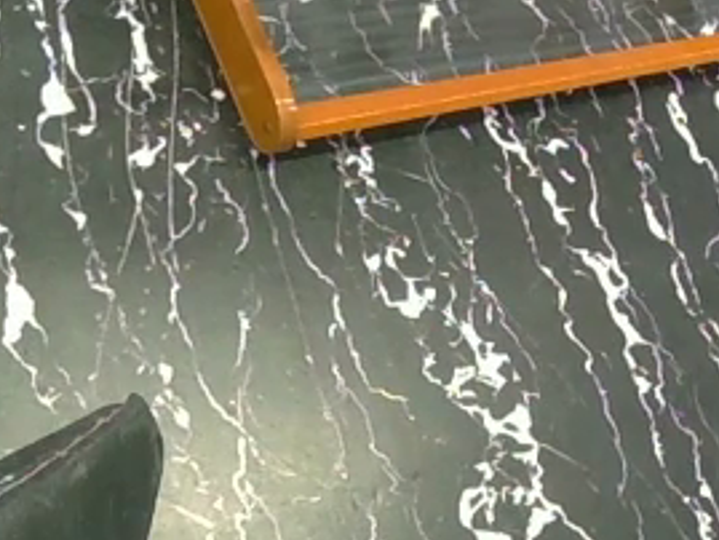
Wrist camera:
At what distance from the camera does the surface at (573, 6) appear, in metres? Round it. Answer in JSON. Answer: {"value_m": 0.68}
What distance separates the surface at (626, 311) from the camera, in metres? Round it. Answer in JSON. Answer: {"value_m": 0.60}
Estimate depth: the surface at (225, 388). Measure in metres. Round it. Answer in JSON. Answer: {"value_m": 0.49}
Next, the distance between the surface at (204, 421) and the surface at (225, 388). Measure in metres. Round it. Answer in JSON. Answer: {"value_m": 0.02}
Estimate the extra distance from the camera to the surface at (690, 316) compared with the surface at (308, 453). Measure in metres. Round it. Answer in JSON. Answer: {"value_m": 0.12}
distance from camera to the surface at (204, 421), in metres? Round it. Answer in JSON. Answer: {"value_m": 0.48}
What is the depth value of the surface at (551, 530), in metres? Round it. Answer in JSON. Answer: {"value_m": 0.53}
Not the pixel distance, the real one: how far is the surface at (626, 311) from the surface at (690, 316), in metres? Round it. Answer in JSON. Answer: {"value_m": 0.05}
